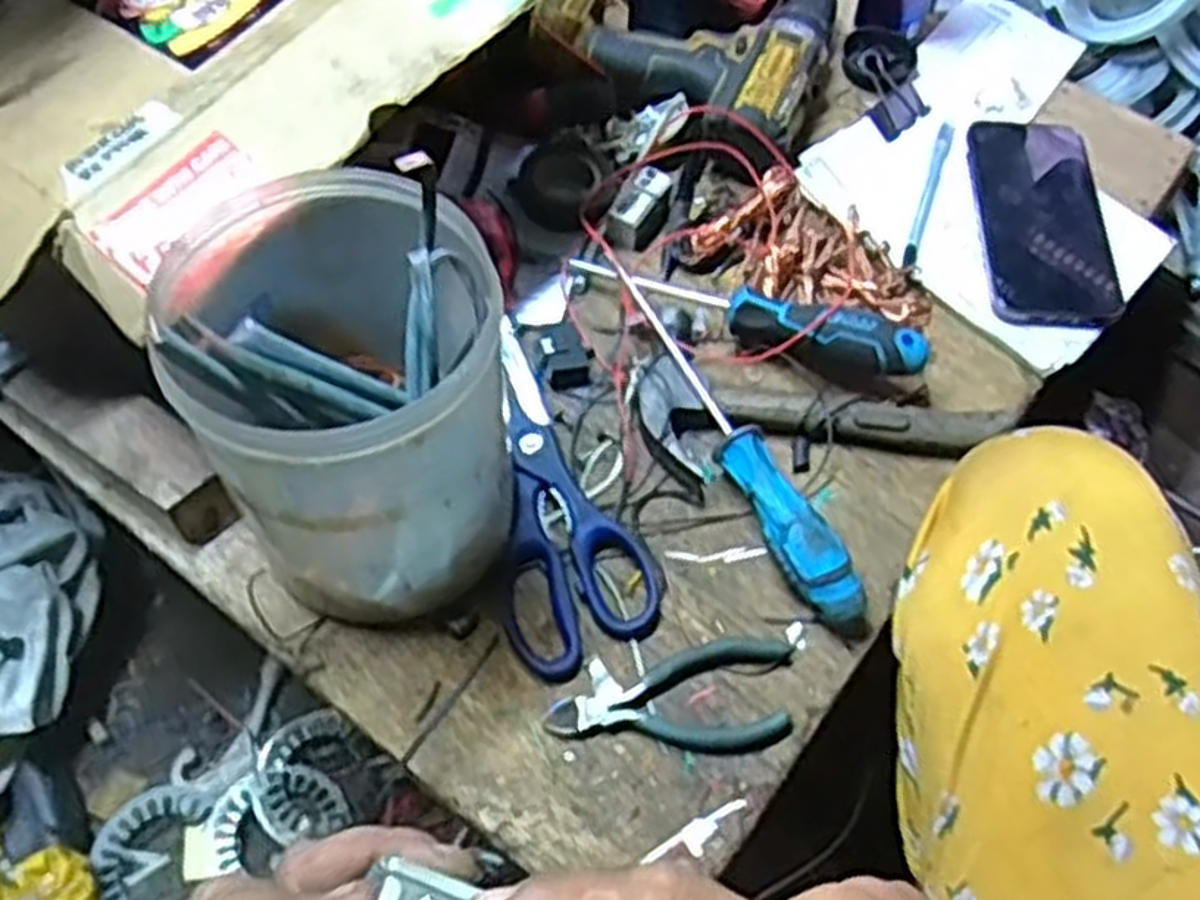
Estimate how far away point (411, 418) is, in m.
0.431
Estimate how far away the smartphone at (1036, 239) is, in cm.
70.3
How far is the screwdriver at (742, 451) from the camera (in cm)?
60.0
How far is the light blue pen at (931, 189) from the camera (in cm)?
72.7
